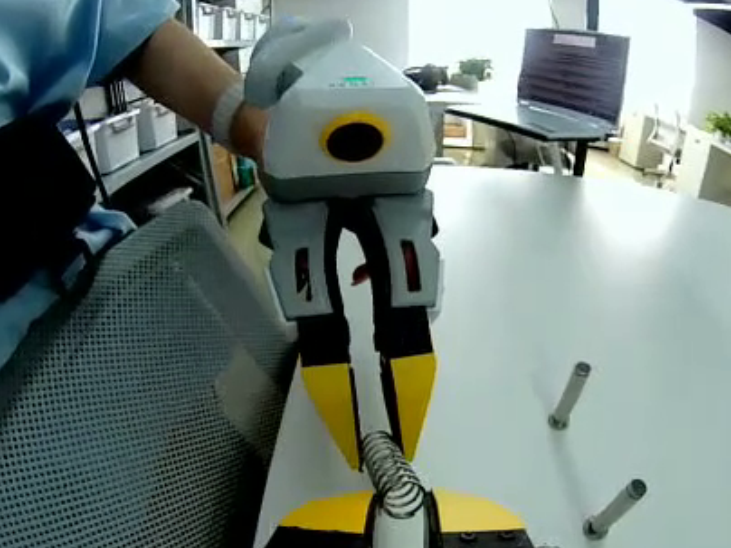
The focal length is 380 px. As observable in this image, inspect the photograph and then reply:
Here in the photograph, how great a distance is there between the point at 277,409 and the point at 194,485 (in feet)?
0.367

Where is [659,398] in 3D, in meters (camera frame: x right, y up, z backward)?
(0.249, -0.101, -0.243)

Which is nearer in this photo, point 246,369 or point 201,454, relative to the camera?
point 201,454

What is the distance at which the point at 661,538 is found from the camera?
0.146 metres

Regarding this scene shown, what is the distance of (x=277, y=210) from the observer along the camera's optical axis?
18.2 cm

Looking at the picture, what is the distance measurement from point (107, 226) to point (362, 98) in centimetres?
18.9

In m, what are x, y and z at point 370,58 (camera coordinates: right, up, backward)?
(0.001, 0.090, -0.142)

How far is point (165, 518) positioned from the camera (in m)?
0.176

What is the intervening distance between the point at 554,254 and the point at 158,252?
0.436 meters

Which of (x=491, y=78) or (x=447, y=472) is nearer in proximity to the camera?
(x=447, y=472)

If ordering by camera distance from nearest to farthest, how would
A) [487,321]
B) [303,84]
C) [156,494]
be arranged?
[303,84] < [156,494] < [487,321]

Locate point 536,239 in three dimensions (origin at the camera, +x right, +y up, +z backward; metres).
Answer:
(0.229, 0.050, -0.479)

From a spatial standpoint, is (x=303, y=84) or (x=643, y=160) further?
(x=643, y=160)

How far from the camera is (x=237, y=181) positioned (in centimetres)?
267.8

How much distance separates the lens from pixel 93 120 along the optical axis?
1551 millimetres

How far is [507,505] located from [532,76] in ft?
3.410

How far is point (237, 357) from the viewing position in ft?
0.978

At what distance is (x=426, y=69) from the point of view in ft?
8.544

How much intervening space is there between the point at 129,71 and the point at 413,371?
32.2 centimetres

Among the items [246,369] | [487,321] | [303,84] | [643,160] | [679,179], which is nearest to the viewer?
[303,84]

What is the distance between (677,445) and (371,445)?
25.2 centimetres

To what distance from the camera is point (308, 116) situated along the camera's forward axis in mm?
135

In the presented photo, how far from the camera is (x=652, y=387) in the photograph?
0.255 m
